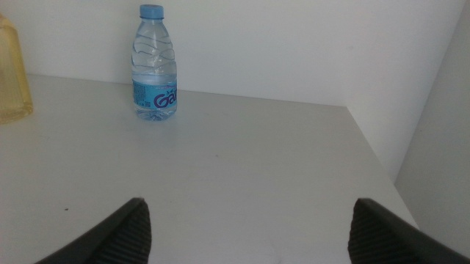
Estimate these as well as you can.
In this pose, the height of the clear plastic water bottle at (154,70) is 6 inches.
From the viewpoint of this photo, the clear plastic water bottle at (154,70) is 19 inches away.
